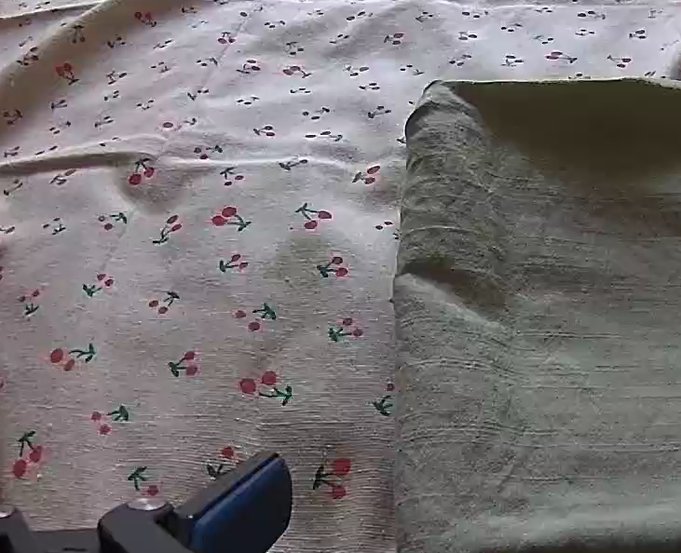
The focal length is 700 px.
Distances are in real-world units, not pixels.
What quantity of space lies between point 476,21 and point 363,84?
0.364 feet

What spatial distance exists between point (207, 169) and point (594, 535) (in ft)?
0.783

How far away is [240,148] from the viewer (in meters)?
0.337

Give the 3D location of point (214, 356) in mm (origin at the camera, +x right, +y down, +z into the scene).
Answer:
(-45, 27, 243)

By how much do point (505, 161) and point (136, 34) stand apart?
0.312 metres

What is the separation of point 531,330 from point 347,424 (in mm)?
67

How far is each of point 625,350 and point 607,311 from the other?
1.6 centimetres

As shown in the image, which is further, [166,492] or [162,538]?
[166,492]

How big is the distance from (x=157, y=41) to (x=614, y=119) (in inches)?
12.49

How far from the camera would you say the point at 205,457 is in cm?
21.6

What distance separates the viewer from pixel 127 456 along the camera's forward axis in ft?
0.719

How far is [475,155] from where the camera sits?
9.66 inches

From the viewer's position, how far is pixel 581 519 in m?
0.150

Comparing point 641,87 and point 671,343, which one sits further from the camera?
point 641,87

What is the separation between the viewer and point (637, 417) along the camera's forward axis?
6.87 inches

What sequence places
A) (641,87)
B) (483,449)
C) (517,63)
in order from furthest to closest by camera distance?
(517,63) > (641,87) > (483,449)

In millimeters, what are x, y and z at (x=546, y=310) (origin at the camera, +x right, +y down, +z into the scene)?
(63, 11, 208)

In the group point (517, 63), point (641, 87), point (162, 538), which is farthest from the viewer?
point (517, 63)

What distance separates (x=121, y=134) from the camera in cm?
35.2

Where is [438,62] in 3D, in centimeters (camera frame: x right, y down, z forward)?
(5.4, -12.7, 39.7)

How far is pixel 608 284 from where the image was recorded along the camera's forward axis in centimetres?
21.4

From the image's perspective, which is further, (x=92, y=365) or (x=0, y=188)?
(x=0, y=188)

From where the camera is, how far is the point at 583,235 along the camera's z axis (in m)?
0.228
